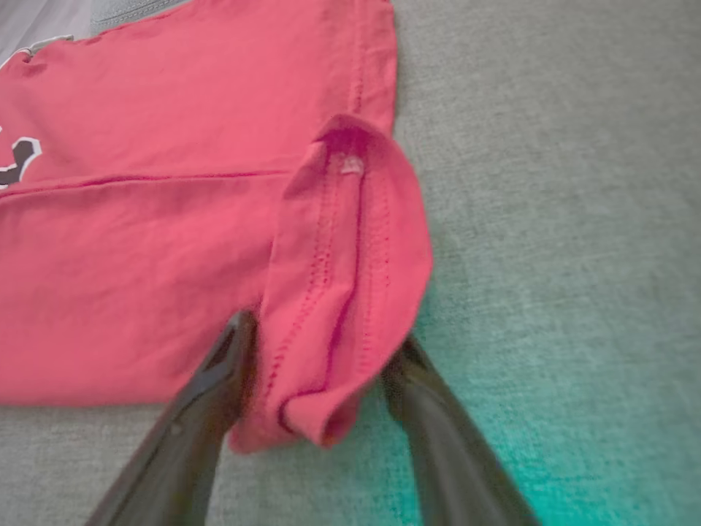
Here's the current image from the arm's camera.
- Give me the depth of the spot at (50, 313).
- 105 mm.
- Please tell me the depth of the spot at (550, 485) as seen from the camera.
- 78 mm.
- how far is it the spot at (653, 43) to the spot at (266, 294)
- 159 mm.
- The spot at (550, 485) from the spot at (403, 361), distance?
- 40 mm.
